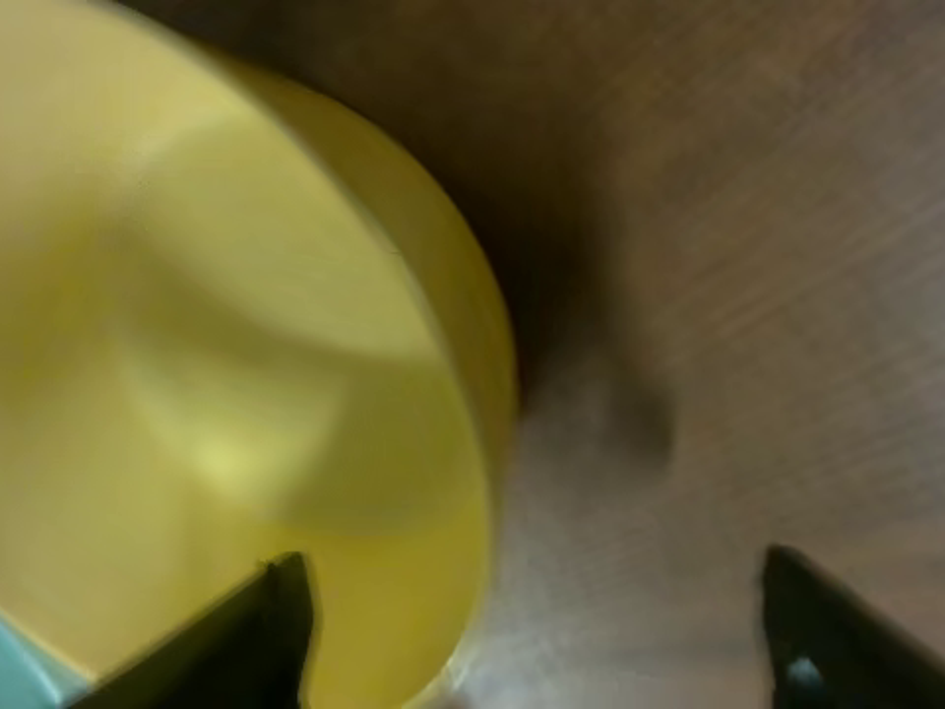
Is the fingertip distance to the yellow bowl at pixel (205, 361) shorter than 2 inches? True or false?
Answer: false
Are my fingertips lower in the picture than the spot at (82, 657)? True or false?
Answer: false
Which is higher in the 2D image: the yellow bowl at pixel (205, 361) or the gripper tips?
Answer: the yellow bowl at pixel (205, 361)
